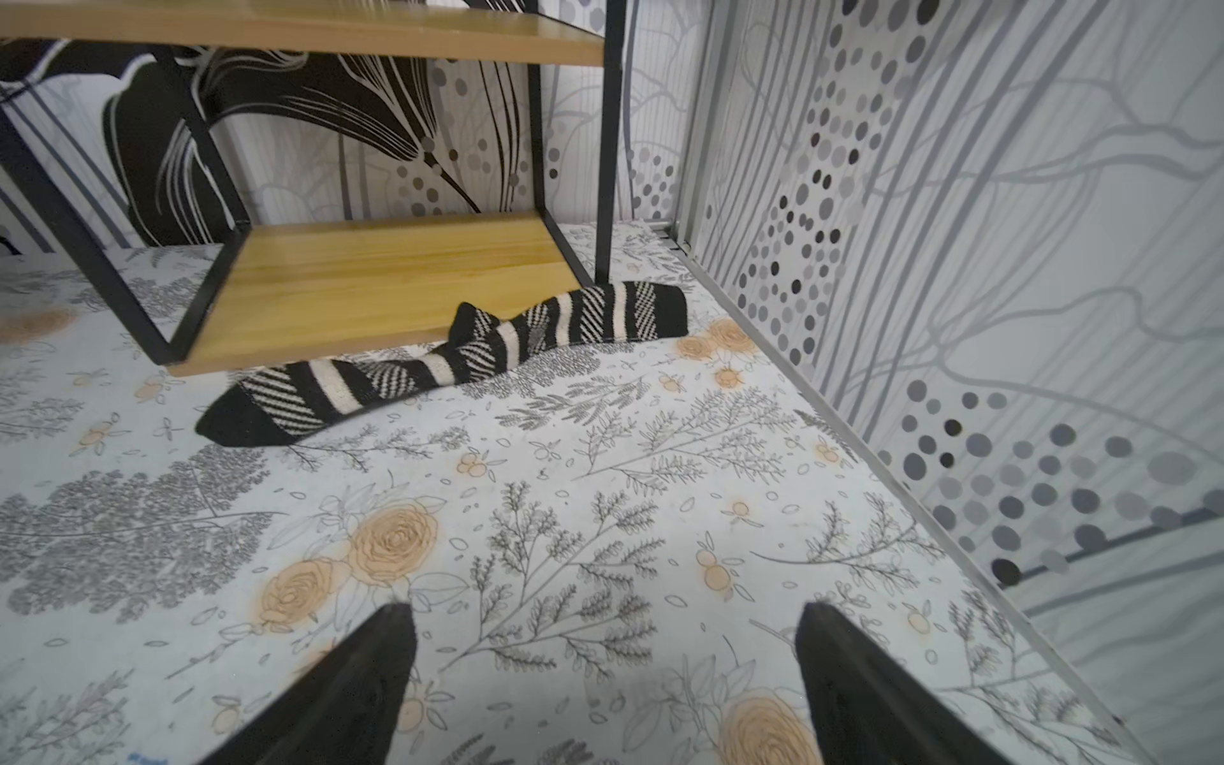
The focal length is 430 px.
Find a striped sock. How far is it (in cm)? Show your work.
Pixel: (451, 365)
Endpoints: (196, 423), (682, 290)
Size in pixels = sqrt((682 - 196)^2 + (423 - 290)^2) = 504 px
Physical size ≈ 31.9 cm
Distance from the camera = focal length * physical size / size in pixels = 430 * 31.9 / 504 = 27.2 cm
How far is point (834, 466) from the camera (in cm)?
26.5
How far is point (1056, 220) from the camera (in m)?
0.223
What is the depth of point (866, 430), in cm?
34.9
